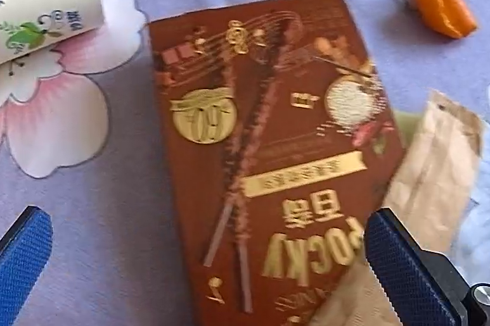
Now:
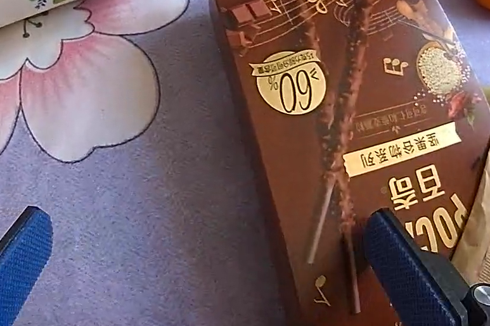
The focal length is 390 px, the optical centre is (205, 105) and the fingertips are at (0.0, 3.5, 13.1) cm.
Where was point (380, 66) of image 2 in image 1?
[289, 100]
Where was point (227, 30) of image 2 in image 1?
[156, 71]
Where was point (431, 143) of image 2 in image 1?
[332, 170]
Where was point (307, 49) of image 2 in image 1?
[222, 87]
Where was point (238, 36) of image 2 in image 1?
[164, 76]
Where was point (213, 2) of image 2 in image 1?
[150, 46]
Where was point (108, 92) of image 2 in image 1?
[70, 122]
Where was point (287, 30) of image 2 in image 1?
[207, 70]
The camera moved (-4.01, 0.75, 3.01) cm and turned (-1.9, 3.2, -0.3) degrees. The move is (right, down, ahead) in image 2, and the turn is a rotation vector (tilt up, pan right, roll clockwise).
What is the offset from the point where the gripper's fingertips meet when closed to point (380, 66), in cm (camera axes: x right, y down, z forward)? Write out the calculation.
Match in image 1: (289, 100)
Lens distortion: too large to triangulate
Depth by eye ≈ 13.6 cm
Right of the camera ≈ 6.6 cm
Down from the camera ≈ -1.5 cm
From the fingertips = (right, down, depth) − fingertips = (6.6, -1.5, 13.6) − (0.0, 3.5, 13.1) = (6.6, -5.0, 0.5) cm
Between the fingers? no
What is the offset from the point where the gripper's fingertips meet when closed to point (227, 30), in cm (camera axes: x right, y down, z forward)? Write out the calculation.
Match in image 1: (156, 71)
Lens distortion: small
With the camera's turn undone = (156, 71) rotated by (1.9, -3.2, 0.3) degrees = (134, 57)
Parallax in x = 134 − 227 = -93 px
Pixels from centre = 134 − 205 = -71 px
Depth = (focal length × move right − pixels from centre × move ahead) / parallax = (390 × (-4.01) − (-71) × 3.01) / (-93) = (-1563.9 − (-213.71)) / (-93) = -1350.19 / (-93) = 14.5 cm
Right of the camera = (x − centre x) × depth / focal length = (227 − 205) × 14.5 / 390 = 0.8 cm
Down from the camera = (y − centre y) × depth / focal length = (30 − 105) × 14.5 / 390 = -2.8 cm
From the fingertips = (right, down, depth) − fingertips = (0.8, -2.8, 14.5) − (0.0, 3.5, 13.1) = (0.8, -6.3, 1.4) cm
Between the fingers? no
